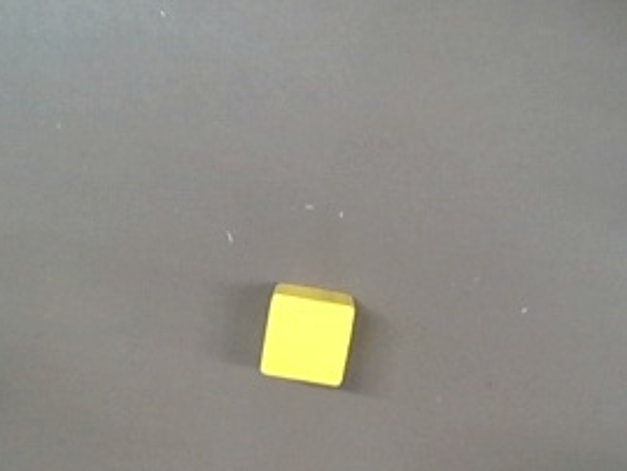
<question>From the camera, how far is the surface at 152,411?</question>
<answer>approximately 59.3cm</answer>
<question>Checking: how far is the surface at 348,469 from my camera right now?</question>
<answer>approximately 58.9cm</answer>
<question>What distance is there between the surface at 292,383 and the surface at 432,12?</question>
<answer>approximately 24.8cm</answer>
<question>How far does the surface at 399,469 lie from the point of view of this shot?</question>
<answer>approximately 58.7cm</answer>
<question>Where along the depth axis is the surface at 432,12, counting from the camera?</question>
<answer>approximately 56.2cm</answer>
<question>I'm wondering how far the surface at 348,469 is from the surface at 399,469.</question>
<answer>approximately 3.4cm</answer>
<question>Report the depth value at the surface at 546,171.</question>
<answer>approximately 56.6cm</answer>
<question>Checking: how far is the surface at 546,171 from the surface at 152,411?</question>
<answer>approximately 29.8cm</answer>
